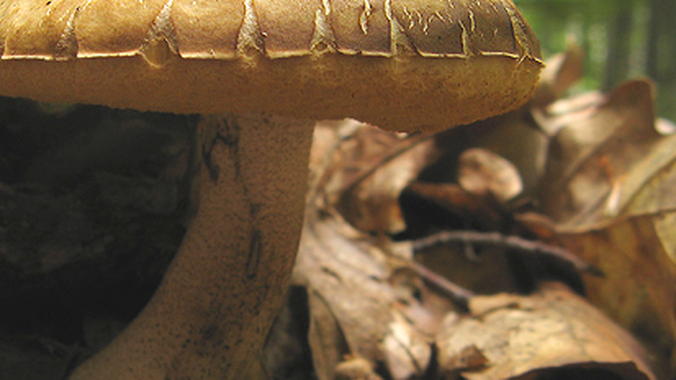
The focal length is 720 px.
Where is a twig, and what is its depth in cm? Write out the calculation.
Pixel: (506, 243)
Edges: (413, 241), (603, 272)
Size in the image = sqrt((603 - 413)^2 + (272 - 241)^2) = 193 px
Physical size: about 4.8 cm
Depth = focal length * physical size / size in the image = 720 * 4.8 / 193 = 17.9 cm
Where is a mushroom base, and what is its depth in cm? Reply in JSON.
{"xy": [207, 295], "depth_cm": 13.0}
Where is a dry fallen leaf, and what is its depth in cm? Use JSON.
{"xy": [660, 194], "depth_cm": 16.1}
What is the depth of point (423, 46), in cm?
9.9
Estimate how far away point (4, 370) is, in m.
0.129
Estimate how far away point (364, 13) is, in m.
0.097
